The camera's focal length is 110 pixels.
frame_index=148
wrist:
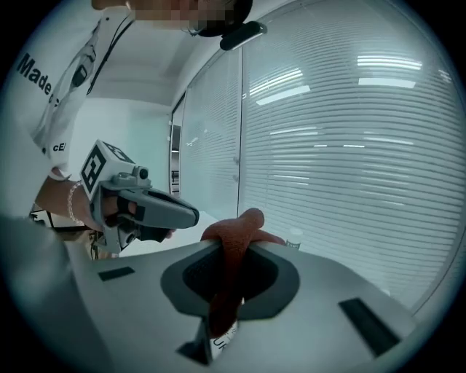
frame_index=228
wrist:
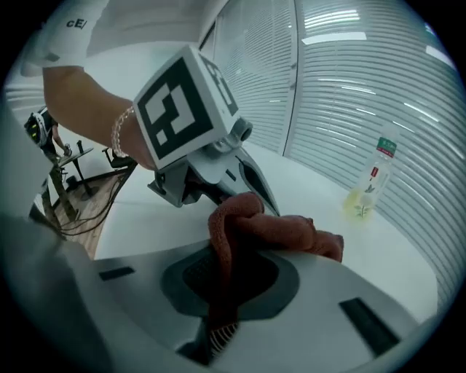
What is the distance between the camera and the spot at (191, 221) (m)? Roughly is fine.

About 0.16 m

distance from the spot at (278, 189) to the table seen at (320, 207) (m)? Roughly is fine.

About 0.10 m

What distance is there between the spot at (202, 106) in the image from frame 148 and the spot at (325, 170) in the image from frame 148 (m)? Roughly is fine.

About 0.99 m

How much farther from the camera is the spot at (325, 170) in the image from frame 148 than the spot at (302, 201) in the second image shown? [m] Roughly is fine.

0.10 m

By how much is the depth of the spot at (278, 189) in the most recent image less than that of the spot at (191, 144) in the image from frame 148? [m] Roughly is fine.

0.77 m

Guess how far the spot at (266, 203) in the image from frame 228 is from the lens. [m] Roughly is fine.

About 0.13 m

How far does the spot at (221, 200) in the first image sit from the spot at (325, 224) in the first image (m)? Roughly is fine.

About 0.60 m

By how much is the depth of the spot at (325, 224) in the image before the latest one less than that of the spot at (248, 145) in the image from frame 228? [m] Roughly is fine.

0.29 m

